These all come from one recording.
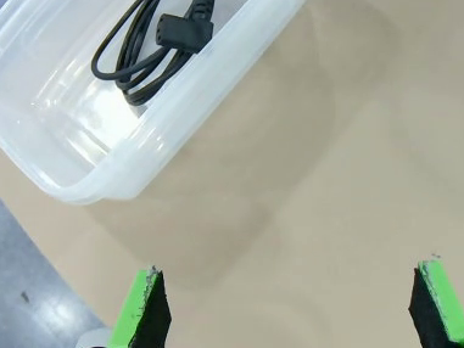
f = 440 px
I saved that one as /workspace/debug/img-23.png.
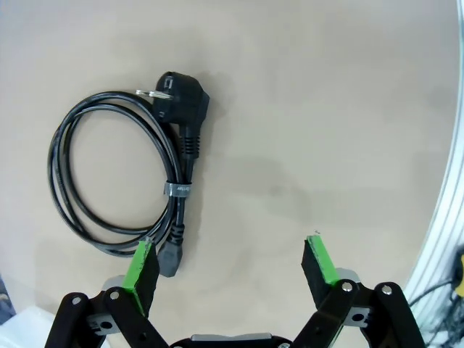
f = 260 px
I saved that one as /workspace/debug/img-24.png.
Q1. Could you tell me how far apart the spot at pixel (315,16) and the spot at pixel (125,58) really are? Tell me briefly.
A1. Looks like 167 millimetres.

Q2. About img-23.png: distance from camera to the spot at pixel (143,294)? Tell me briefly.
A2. 127 millimetres.

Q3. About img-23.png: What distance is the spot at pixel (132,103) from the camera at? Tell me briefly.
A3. Looks like 386 millimetres.

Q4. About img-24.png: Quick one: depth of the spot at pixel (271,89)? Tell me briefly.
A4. I'd say 200 millimetres.

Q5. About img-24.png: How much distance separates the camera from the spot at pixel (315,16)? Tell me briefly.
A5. Somewhere near 180 millimetres.

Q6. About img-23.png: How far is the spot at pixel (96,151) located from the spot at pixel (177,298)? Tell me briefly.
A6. My estimate is 161 millimetres.

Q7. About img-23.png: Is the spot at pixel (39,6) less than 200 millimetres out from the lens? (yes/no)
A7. no

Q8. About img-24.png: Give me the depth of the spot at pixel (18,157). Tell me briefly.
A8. I'd say 243 millimetres.

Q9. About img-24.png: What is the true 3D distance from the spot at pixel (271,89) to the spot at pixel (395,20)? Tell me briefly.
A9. The distance is about 136 millimetres.

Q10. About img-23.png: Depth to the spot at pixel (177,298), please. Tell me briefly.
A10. Its depth is about 387 millimetres.

